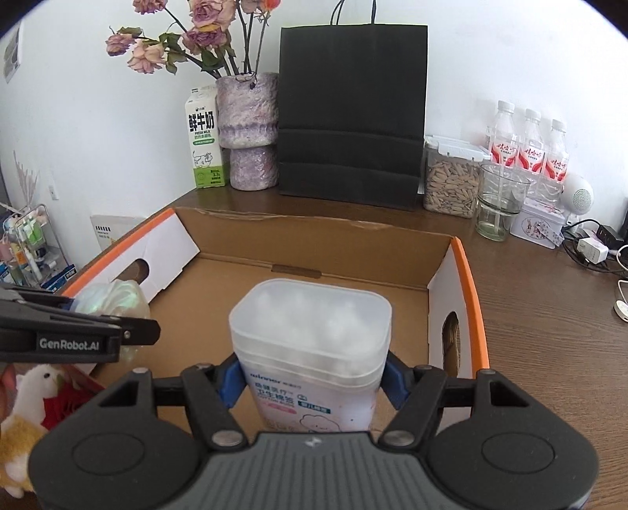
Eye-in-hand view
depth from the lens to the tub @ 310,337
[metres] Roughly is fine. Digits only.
0.10
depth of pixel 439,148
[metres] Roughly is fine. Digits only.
0.39
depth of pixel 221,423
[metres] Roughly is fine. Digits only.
0.06
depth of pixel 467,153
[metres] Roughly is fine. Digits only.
0.38
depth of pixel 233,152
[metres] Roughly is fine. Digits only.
0.52
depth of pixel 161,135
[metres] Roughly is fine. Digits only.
0.65
